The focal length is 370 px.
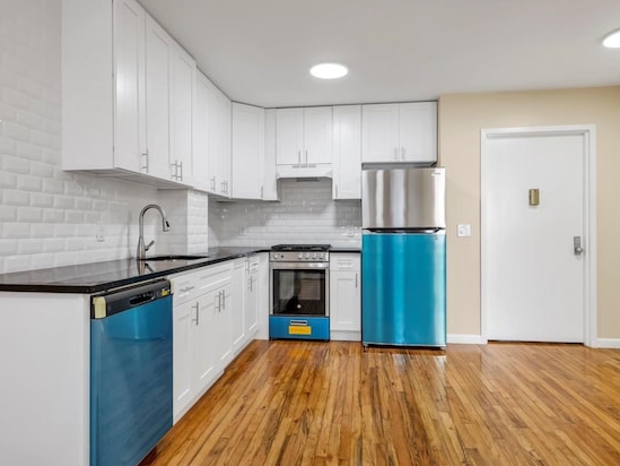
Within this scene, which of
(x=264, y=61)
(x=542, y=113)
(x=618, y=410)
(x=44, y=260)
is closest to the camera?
(x=44, y=260)

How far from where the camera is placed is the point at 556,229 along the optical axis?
12.0ft

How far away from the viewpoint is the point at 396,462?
181cm

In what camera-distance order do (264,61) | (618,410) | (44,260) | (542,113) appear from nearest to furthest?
(44,260) → (618,410) → (264,61) → (542,113)

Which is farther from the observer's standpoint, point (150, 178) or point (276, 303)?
point (276, 303)

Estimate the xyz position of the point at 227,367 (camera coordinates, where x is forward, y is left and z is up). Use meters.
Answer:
(3.02, 0.68, -1.10)

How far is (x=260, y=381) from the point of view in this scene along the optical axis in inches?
108

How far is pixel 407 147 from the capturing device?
12.7ft

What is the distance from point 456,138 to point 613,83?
142 cm

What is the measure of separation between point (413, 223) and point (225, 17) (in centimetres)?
229

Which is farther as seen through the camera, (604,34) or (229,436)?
(604,34)

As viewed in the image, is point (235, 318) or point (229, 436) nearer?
point (229, 436)

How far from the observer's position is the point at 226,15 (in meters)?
2.26

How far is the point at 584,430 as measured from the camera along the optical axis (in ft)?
6.89

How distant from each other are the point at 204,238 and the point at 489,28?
2734mm

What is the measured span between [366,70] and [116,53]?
1.93 m

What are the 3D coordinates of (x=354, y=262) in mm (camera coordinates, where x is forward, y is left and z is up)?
(3699, -438, -300)

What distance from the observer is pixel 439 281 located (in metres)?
3.47

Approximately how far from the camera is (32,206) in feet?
6.09

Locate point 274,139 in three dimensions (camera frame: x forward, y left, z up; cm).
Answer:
(405, 39, 103)

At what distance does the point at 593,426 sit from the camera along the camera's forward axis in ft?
7.01

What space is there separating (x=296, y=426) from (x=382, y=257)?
1.83m

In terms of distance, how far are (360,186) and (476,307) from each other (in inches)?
65.3
